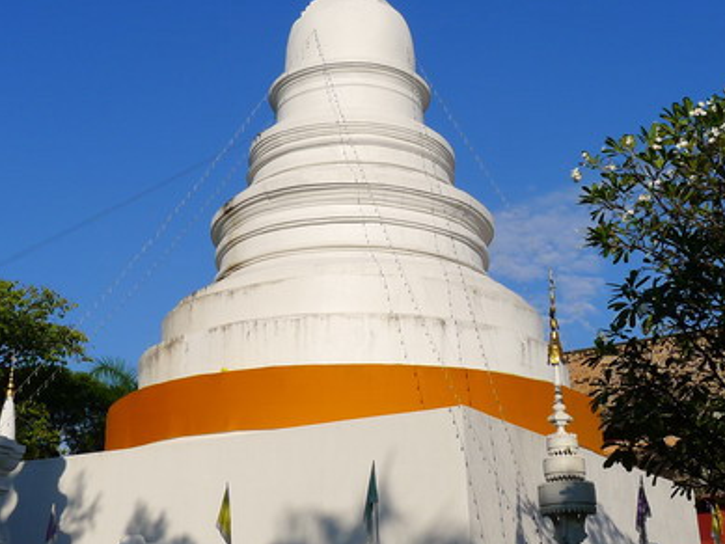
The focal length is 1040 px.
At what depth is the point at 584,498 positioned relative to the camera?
34.1 ft

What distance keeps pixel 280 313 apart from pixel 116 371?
19686 mm

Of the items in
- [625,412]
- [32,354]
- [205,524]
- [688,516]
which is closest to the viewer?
[625,412]

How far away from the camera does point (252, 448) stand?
1362 cm

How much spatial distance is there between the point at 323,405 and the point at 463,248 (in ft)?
15.5

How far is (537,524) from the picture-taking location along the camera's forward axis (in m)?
13.4

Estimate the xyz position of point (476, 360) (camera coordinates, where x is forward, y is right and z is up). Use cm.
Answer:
(1549, 167, -130)

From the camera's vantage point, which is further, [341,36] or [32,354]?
[32,354]

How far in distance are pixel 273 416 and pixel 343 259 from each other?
10.2 feet

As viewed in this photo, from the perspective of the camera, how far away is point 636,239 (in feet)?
31.0

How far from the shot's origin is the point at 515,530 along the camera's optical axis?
1286cm

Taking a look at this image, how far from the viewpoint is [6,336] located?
26961 millimetres

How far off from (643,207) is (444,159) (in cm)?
1003

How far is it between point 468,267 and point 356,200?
2180mm

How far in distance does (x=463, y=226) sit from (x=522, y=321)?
215 centimetres

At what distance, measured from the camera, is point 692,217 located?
30.0 feet

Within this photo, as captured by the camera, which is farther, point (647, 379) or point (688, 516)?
point (688, 516)

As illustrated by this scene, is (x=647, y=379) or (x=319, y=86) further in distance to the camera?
(x=319, y=86)

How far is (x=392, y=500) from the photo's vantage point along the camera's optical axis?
1260 cm

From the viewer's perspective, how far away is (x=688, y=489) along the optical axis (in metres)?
10.0

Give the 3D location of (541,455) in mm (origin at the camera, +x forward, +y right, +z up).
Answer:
(14069, 2368, -2427)

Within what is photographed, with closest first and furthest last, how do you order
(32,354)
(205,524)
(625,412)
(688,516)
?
(625,412)
(205,524)
(688,516)
(32,354)

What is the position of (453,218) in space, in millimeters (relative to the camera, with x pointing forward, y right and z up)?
(17962, 1572, 921)
